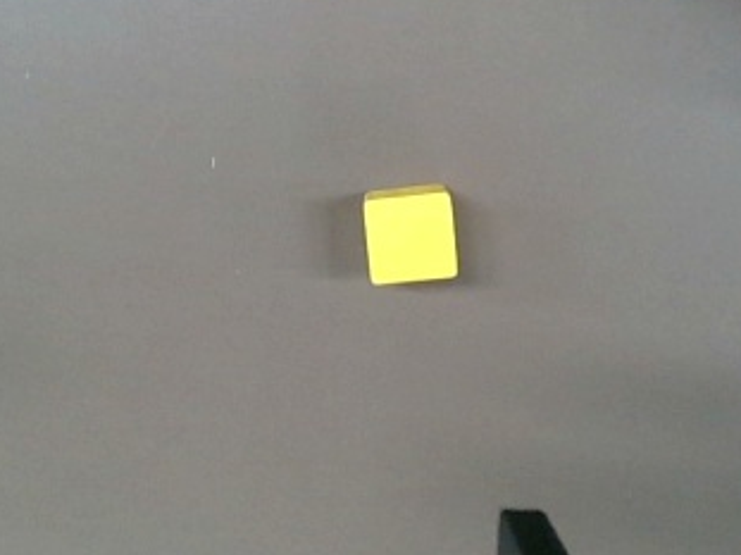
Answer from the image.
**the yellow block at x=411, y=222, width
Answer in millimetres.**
48 mm

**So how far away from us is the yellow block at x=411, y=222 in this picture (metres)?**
0.523 m

